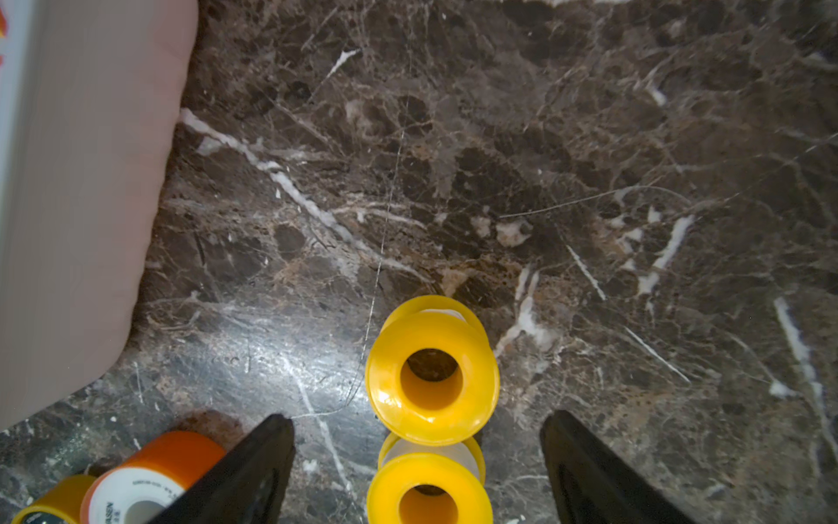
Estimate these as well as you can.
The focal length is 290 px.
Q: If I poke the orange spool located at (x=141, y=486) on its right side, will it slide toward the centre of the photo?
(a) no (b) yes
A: a
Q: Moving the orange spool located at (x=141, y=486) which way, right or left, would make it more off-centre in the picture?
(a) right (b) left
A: b
